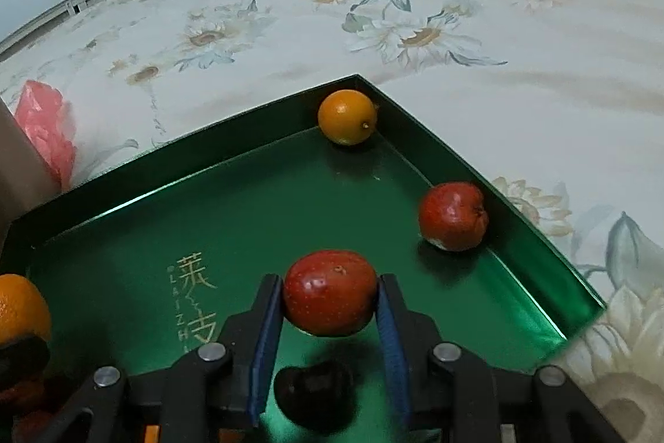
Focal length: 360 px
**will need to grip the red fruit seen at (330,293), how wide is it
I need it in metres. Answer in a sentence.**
The width across the red fruit seen at (330,293) works out to 0.030 meters.

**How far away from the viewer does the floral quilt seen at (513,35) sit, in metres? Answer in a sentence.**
The range from the camera to the floral quilt seen at (513,35) is 0.301 meters.

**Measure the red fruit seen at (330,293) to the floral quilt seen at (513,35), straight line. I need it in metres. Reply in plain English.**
Straight-line distance, the red fruit seen at (330,293) to the floral quilt seen at (513,35): 0.330 meters.

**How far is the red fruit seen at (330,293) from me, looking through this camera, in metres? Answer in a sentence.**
The red fruit seen at (330,293) is at a depth of 0.105 meters.

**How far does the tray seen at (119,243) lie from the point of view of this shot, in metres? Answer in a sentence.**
From the lens, the tray seen at (119,243) is about 0.204 meters away.

